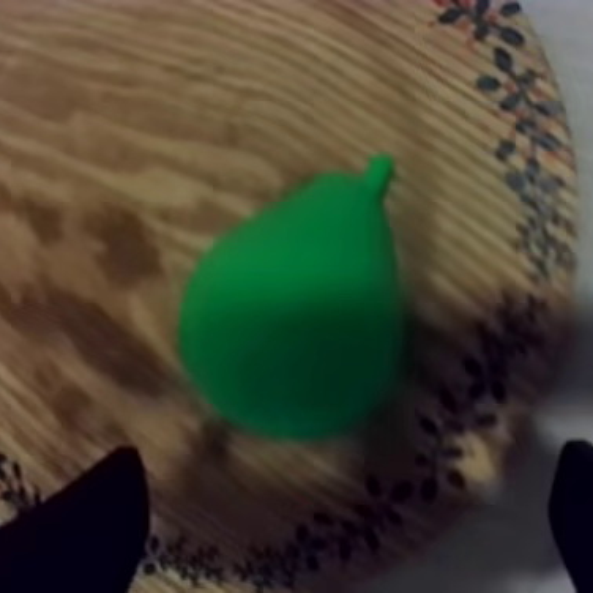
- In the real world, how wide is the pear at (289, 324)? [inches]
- Just about 2.6 in.
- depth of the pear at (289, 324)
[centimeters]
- Estimated at 16.7 cm.
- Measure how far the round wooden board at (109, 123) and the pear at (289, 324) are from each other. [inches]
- Straight line: 5.2 in.
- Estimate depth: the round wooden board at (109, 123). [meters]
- Its depth is about 0.234 m.
